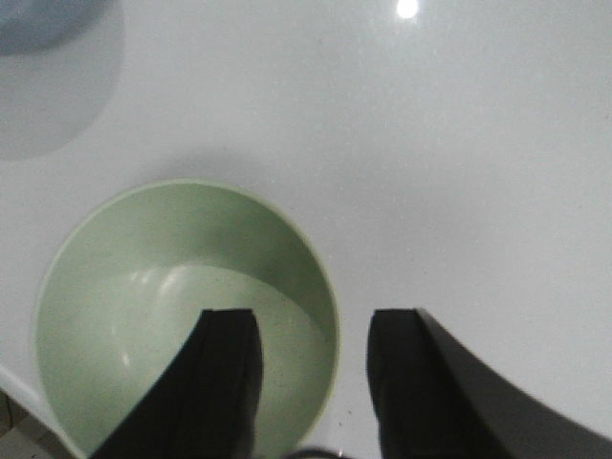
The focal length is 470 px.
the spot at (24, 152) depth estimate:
277 mm
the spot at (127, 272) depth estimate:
233 mm
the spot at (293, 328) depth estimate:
238 mm
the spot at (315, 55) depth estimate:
265 mm
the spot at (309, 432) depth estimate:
185 mm
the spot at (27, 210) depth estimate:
273 mm
